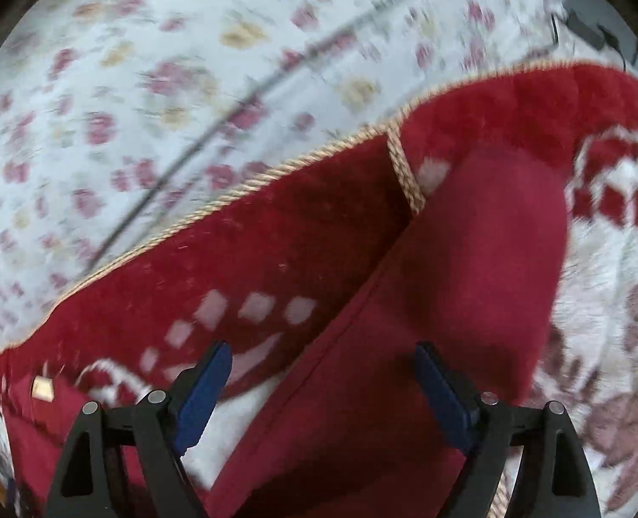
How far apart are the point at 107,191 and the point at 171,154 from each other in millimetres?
64

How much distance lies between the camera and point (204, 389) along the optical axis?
0.080 metres

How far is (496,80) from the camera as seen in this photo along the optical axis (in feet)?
0.391

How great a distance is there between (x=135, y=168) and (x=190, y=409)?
0.167m

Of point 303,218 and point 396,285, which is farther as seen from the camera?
point 303,218

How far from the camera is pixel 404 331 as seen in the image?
113 mm

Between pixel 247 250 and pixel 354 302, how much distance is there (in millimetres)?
82

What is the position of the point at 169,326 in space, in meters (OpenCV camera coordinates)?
(-0.103, 0.045, 0.155)

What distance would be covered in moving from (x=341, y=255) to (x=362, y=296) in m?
0.034

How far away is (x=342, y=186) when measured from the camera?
17.0 cm

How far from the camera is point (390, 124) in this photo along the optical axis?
6.56 inches

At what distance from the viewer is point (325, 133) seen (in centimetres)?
17.4

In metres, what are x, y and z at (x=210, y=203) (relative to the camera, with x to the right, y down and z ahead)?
(-0.083, -0.043, 0.186)

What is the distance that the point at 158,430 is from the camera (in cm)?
5.0

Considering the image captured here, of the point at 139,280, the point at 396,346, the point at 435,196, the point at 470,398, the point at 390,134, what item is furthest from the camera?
the point at 139,280

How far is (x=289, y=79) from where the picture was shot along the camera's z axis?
0.143 m

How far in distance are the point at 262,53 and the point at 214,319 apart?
17.5cm

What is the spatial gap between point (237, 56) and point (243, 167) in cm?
8.2

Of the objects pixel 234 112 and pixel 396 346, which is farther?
pixel 234 112

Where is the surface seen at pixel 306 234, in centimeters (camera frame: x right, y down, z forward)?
(-0.8, -1.5, 16.5)

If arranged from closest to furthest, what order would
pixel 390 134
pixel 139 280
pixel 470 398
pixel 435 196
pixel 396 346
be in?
1. pixel 470 398
2. pixel 396 346
3. pixel 435 196
4. pixel 390 134
5. pixel 139 280

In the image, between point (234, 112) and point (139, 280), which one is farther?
point (139, 280)

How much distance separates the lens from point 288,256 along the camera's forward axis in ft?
0.532
